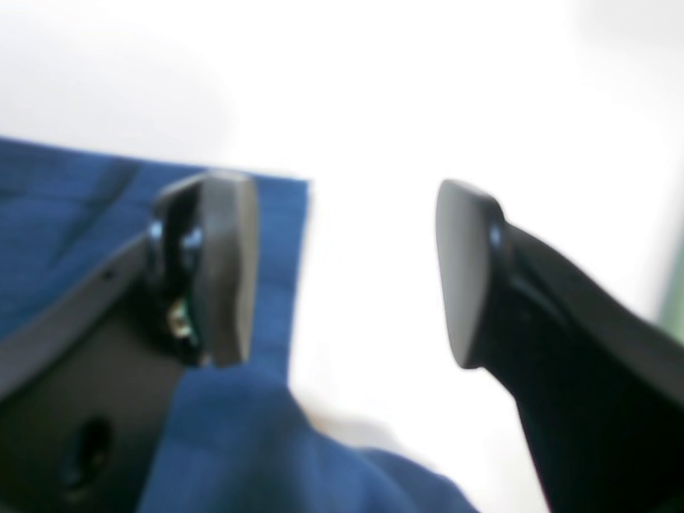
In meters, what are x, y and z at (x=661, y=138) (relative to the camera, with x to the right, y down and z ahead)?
(0.176, -0.065, 0.244)

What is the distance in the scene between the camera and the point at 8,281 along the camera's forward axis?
158mm

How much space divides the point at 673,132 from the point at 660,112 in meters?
0.014

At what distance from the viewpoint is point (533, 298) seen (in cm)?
7.7

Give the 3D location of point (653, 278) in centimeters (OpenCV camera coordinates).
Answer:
(17.0, 1.2, 24.4)

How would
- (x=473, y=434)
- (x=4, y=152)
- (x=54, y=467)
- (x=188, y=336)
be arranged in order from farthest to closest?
(x=473, y=434), (x=4, y=152), (x=188, y=336), (x=54, y=467)

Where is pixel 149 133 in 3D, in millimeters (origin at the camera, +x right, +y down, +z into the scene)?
(-71, -46, 167)

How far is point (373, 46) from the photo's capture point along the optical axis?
19.2 cm

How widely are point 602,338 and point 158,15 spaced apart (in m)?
0.180

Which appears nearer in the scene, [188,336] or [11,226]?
[188,336]

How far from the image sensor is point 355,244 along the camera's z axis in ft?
0.629

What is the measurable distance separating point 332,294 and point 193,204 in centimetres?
11.0

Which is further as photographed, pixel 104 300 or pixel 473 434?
pixel 473 434

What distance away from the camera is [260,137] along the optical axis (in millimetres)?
179

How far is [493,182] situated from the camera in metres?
0.213

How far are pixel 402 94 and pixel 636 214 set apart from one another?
0.147 meters

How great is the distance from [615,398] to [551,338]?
1.4 centimetres

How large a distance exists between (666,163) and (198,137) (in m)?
0.246

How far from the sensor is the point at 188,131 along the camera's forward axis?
0.560 ft

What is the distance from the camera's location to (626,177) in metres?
0.238

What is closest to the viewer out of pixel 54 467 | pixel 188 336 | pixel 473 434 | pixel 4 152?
pixel 54 467

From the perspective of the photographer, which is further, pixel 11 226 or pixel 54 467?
pixel 11 226

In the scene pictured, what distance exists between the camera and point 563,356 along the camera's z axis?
71 mm
